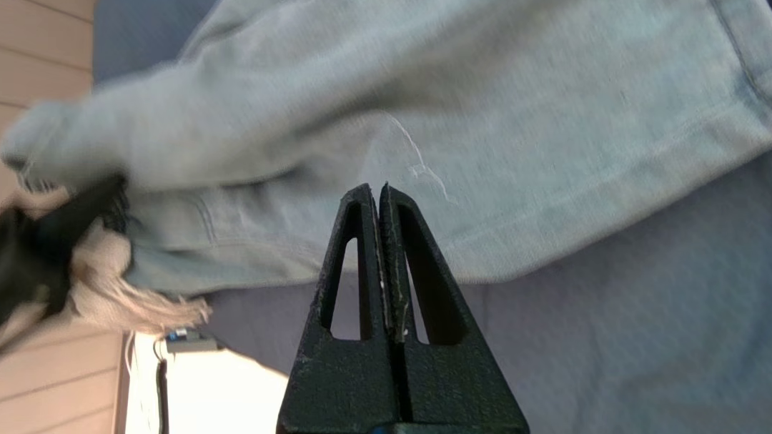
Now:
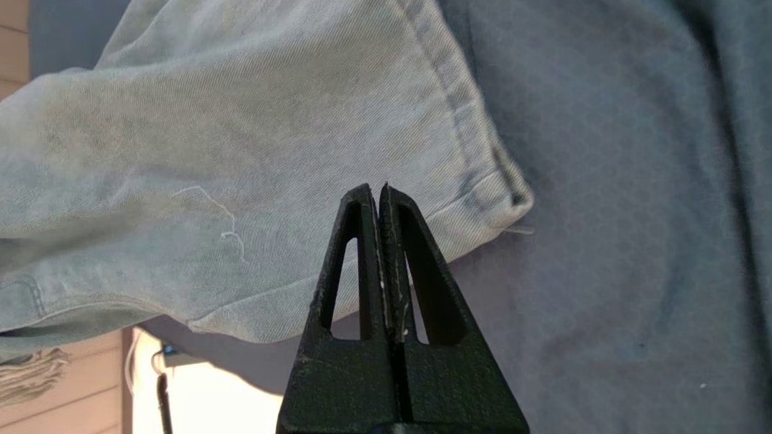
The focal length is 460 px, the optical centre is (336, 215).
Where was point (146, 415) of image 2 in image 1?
[143, 399]
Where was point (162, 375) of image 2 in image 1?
[163, 360]
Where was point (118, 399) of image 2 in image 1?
[115, 381]
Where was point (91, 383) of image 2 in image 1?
[91, 363]
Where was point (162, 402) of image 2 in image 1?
[160, 387]
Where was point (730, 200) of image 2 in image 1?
out of view
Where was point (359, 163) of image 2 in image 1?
[463, 201]
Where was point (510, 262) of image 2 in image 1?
[595, 304]
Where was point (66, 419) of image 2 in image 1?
[64, 397]
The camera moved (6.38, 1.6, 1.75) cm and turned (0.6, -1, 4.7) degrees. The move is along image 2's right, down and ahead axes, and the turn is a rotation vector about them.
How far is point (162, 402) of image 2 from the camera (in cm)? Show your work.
Match in image 1: (160, 387)
Lens distortion: small
Corrected for the turn = (160, 387) rotated by (-0.6, 1, -4.7) degrees = (183, 405)
Parallax in x = 183 − 162 = 21 px
Pixels from centre = 183 − 336 = -153 px
Depth = (focal length × move right − pixels from centre × move ahead) ÷ parallax = (460 × 6.38 − (-153) × 1.75) ÷ 21 = (2934.8 − (-267.75)) ÷ 21 = 3202.55 ÷ 21 = 152.5 cm
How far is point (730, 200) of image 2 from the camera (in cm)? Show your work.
Match in image 1: out of view, so can't triangulate
Depth ≈ 17.6 cm
